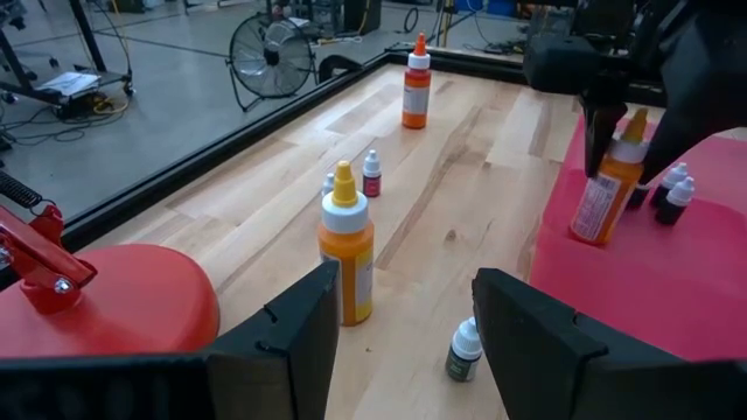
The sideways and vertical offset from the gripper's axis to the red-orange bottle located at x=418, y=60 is 41 millimetres to the right and 75 millimetres up.
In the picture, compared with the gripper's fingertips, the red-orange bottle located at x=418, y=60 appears higher.
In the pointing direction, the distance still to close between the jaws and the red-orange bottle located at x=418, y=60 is 420 millimetres.
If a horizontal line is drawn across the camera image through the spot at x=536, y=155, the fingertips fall below it.
